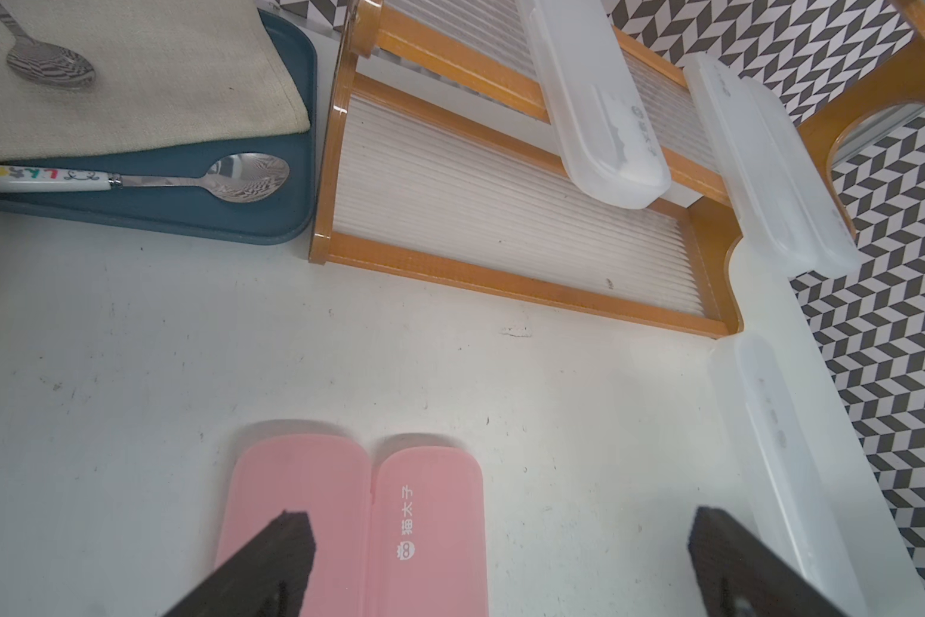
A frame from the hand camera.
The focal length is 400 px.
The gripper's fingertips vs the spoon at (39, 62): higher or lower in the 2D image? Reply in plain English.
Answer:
The gripper's fingertips are lower in the 2D image.
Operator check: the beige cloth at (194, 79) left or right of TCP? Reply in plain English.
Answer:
Left, judging by the image.
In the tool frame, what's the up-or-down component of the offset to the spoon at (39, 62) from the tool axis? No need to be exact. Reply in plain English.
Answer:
Just 9 cm up.
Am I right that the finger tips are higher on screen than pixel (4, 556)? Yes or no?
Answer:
Yes.
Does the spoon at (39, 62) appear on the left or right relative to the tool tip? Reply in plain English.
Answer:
The answer is left.
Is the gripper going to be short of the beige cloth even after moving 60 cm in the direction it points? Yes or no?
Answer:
No
